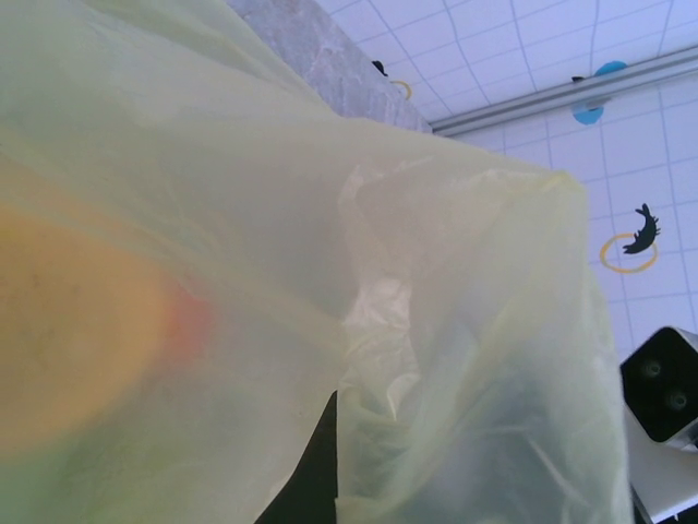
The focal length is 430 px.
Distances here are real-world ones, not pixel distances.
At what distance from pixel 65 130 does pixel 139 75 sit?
0.207 feet

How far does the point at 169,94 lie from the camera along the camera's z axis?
0.883ft

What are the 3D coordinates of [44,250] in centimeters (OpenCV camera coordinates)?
(-14.4, -0.6, 20.1)

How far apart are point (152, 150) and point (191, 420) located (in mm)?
158

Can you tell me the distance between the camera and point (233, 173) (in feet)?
0.88

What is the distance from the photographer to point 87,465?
0.637ft

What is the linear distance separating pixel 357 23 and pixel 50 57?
0.43 m

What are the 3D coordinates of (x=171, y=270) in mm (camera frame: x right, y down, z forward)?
(-106, 4, 257)

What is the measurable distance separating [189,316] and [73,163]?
103 mm

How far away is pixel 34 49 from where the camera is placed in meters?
0.21

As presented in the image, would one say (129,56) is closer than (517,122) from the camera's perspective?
Yes

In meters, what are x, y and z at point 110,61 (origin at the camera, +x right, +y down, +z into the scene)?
(-0.138, -0.118, 0.246)

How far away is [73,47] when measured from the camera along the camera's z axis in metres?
0.23

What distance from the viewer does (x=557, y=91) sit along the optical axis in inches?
29.18

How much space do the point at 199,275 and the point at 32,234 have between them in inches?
3.61

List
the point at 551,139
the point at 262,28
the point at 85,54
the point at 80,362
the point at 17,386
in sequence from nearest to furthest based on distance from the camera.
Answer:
the point at 17,386 < the point at 80,362 < the point at 85,54 < the point at 262,28 < the point at 551,139

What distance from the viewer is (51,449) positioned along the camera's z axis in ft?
0.60

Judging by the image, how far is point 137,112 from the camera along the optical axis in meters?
0.25

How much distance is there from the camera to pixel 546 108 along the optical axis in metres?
0.76

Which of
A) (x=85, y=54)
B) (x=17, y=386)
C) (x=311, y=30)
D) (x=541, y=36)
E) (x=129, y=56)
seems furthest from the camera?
(x=541, y=36)

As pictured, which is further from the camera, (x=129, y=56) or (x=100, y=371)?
(x=129, y=56)

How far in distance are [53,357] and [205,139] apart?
0.15 meters

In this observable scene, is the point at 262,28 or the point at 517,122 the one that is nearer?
the point at 262,28
